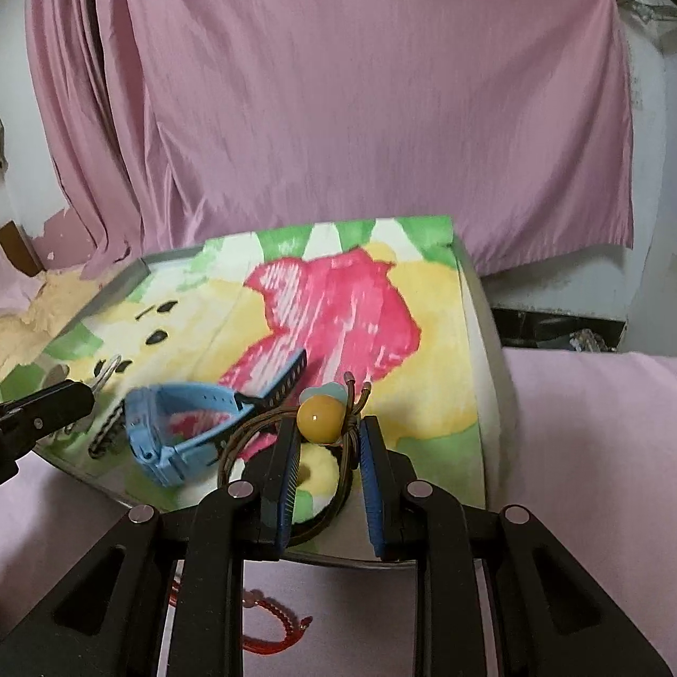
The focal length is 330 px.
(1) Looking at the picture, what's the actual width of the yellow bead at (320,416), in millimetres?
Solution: Approx. 16 mm
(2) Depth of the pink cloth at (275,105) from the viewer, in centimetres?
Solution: Approx. 68.6 cm
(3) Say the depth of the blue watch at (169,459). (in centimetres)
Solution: Approx. 12.9 cm
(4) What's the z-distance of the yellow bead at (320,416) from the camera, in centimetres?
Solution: Approx. 10.8 cm
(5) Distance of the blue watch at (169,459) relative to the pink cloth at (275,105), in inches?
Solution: Approx. 34.5 in
